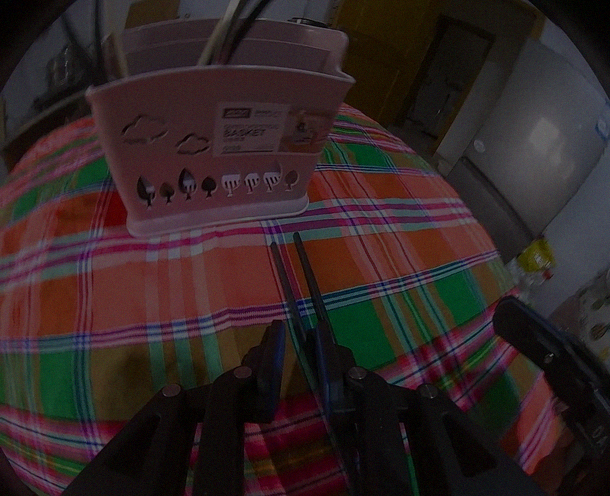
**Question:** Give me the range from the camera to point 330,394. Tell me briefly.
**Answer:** About 70 mm.

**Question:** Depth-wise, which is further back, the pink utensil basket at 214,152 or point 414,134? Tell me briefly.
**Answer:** The more distant is point 414,134.

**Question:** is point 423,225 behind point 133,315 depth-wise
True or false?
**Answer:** True

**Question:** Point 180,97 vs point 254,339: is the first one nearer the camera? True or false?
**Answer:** True

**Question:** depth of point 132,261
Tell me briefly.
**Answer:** About 122 mm.

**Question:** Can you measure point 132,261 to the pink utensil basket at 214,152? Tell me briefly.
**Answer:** Best guess: 86 mm.

